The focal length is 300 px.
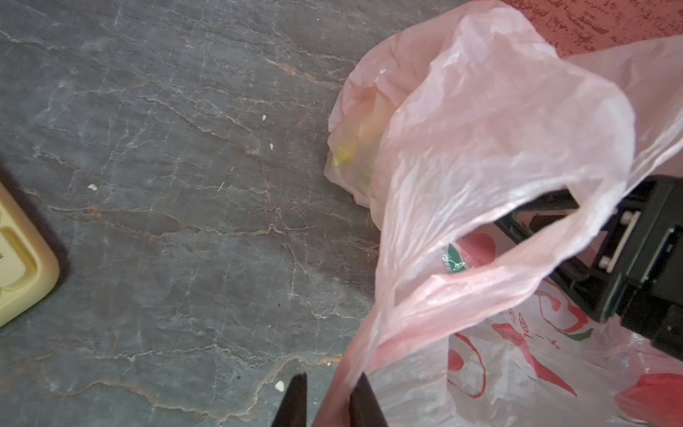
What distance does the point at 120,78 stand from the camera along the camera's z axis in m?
0.248

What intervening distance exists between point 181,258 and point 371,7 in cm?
36.5

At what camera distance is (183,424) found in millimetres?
184

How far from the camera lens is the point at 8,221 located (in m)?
0.172

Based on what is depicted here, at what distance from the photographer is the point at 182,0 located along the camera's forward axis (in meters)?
0.297

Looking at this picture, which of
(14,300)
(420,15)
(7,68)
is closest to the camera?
(14,300)

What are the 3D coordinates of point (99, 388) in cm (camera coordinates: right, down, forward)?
(-14.7, 10.0, 17.6)

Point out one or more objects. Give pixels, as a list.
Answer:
- bag [503, 136]

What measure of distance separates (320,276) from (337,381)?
0.165 m

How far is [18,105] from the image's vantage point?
214 mm

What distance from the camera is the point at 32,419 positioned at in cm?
16.1

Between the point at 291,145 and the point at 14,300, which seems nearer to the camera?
the point at 14,300

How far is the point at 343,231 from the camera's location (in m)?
0.268

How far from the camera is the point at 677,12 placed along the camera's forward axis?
0.451 m

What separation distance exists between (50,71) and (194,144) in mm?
120

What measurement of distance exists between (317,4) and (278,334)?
346 mm

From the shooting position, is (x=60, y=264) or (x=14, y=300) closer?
(x=14, y=300)

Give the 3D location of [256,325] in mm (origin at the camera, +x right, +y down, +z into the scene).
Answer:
(-63, 77, 218)
